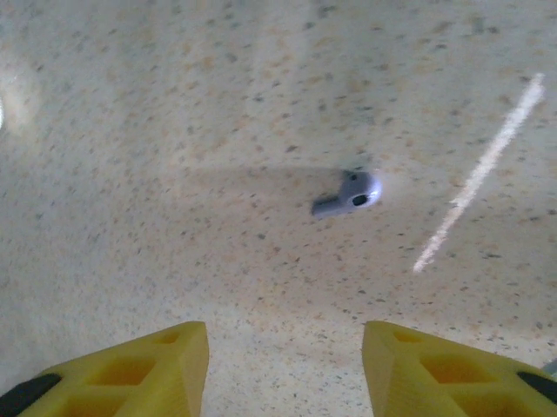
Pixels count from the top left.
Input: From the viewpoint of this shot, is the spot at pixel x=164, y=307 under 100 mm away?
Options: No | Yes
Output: No
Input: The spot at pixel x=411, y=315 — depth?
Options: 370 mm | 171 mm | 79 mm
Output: 171 mm
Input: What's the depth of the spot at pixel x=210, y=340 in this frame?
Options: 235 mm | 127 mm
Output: 235 mm
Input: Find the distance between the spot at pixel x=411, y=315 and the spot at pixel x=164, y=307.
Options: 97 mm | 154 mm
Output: 154 mm
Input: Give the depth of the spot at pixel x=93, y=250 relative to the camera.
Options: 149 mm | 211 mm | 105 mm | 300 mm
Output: 211 mm
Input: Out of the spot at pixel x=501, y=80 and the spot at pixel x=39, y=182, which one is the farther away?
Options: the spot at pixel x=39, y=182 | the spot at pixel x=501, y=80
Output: the spot at pixel x=39, y=182
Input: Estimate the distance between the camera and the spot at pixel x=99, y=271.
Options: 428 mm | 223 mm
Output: 223 mm
